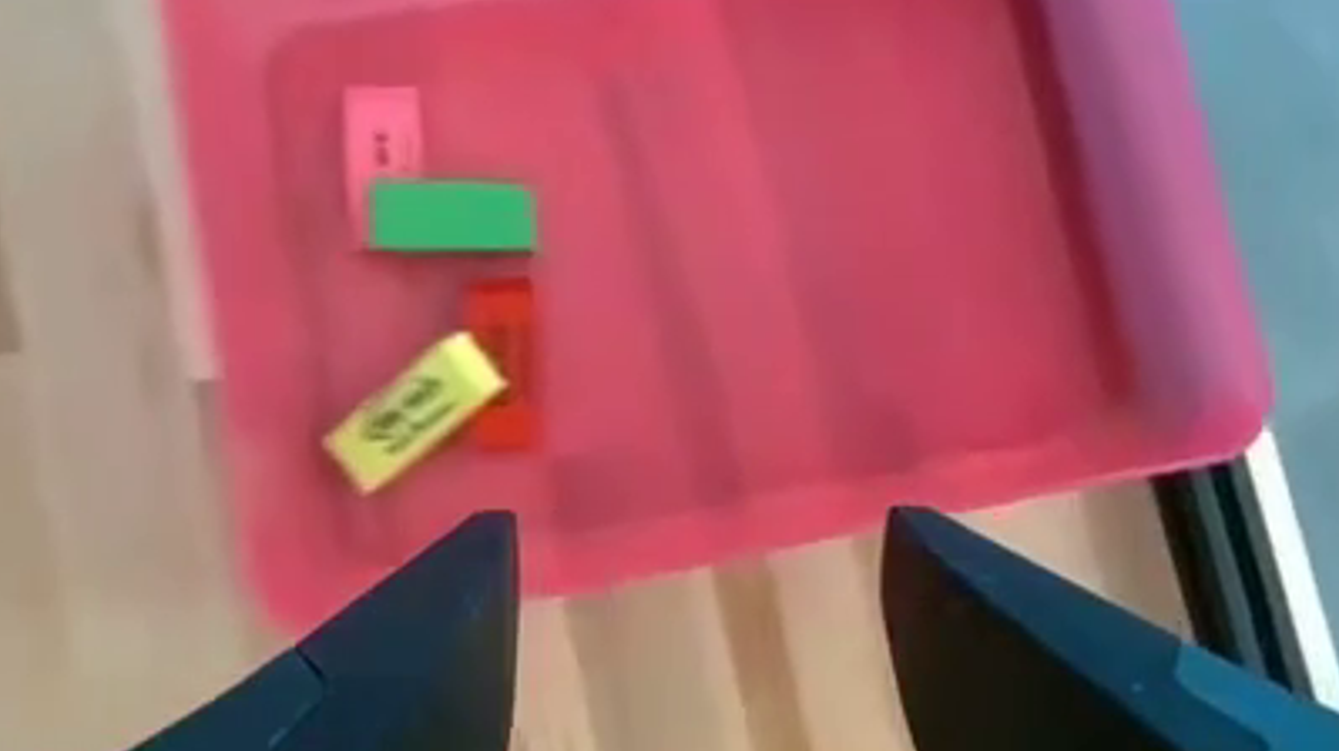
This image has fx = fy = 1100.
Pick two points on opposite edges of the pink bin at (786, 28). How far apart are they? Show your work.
True size: about 26.8 cm
Edge pixels: (204, 259), (1199, 127)
Apparent size = sqrt((1199 - 204)^2 + (259 - 127)^2) = 1004 px
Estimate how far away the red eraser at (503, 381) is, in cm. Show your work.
True size: about 4.9 cm
Edge pixels: (500, 279), (505, 447)
Apparent size = sqrt((505 - 500)^2 + (447 - 279)^2) = 168 px
Depth = focal length * true size / apparent size = 1100 * 4.9 / 168 = 32.1 cm
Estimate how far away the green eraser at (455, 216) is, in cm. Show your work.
True size: about 4.7 cm
Edge pixels: (370, 216), (535, 216)
Apparent size = 535 - 370 = 165 px
Depth = focal length * true size / apparent size = 1100 * 4.7 / 165 = 31.3 cm
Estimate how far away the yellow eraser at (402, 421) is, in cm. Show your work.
True size: about 5.0 cm
Edge pixels: (345, 468), (483, 356)
Apparent size = sqrt((483 - 345)^2 + (468 - 356)^2) = 178 px
Depth = focal length * true size / apparent size = 1100 * 5.0 / 178 = 30.9 cm
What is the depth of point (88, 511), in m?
0.306
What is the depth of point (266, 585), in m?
0.245
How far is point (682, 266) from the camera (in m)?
0.332
